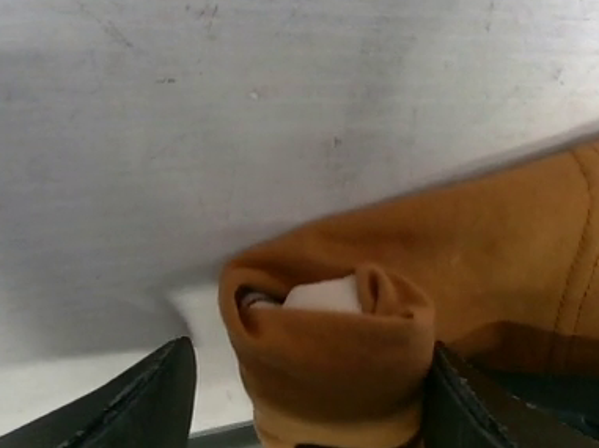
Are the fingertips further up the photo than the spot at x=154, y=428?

yes

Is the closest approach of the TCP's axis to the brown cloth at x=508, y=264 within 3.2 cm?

no

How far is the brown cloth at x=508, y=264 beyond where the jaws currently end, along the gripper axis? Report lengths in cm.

about 2.1 cm

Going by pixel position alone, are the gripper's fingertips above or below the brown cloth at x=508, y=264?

below

